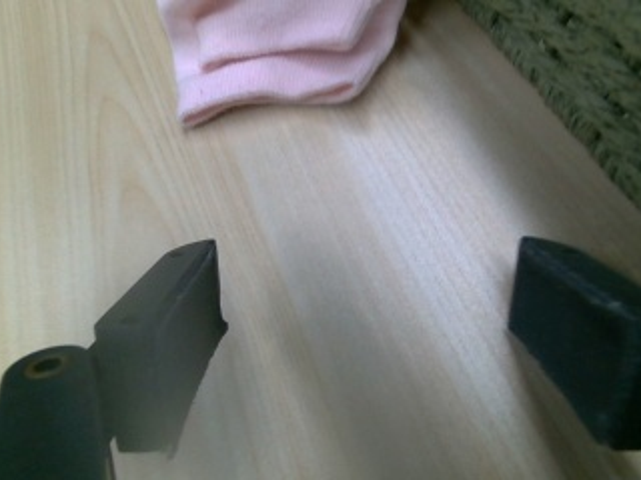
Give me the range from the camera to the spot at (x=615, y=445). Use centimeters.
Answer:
6.5cm
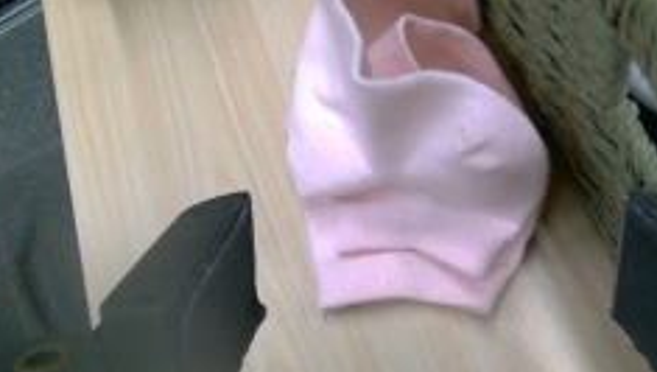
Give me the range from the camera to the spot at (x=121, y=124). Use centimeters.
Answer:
28.9cm
